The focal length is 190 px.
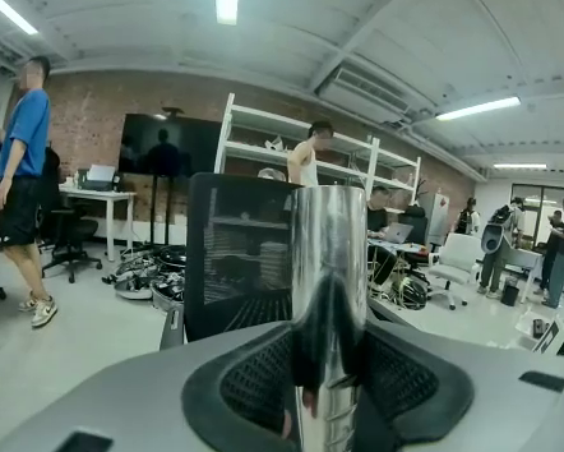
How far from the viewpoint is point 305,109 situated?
2934 millimetres

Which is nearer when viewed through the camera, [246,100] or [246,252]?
[246,252]

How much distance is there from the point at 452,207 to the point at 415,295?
4.304 m

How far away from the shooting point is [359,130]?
10.457 feet

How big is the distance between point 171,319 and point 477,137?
542.6cm

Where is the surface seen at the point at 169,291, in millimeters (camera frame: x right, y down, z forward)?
(-930, 519, 1491)

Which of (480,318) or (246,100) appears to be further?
(246,100)

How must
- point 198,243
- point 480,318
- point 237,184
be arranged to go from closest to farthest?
point 198,243 → point 237,184 → point 480,318

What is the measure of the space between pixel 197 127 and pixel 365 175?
7.753ft

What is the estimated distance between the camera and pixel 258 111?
7.176 feet

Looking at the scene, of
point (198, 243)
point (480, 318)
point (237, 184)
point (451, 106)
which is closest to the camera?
point (198, 243)

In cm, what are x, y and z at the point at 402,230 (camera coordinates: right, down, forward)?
(114.6, 4.1, 162.3)

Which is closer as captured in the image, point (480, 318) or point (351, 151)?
point (480, 318)

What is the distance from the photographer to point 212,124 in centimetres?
226.6

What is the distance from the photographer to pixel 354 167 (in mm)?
3191

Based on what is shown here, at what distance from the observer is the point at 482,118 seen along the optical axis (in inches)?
80.99

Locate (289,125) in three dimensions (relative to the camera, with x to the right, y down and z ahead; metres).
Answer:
(0.055, -1.325, 2.430)

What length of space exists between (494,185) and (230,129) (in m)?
7.269

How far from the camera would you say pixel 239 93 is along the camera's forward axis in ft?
8.808

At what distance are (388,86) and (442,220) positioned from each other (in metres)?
2.960

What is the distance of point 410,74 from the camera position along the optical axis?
1.963 meters

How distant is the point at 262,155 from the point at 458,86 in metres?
3.029

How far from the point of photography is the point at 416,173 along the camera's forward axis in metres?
2.840
